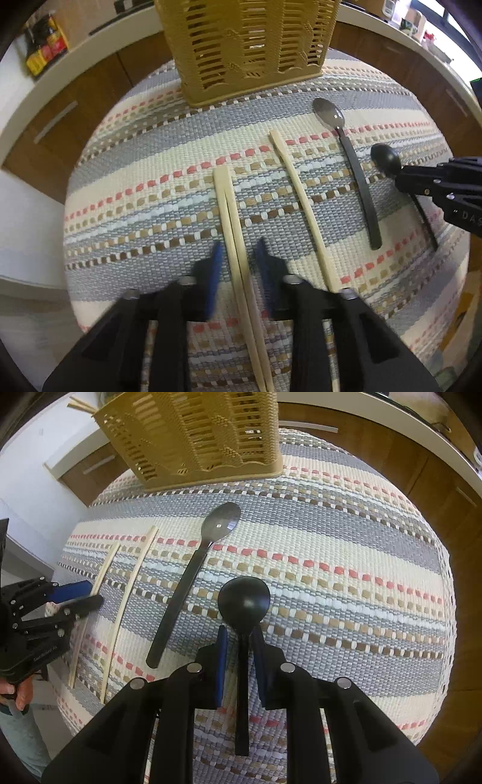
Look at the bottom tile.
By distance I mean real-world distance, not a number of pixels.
distance from pixel (385, 508) to pixel (115, 621) is roughly 12 inches
distance from the black round-bowled spoon seen at (243, 599) to pixel (382, 490) is roughly 8 inches
distance from pixel (356, 522) to pixel (122, 668) is roughly 10 inches
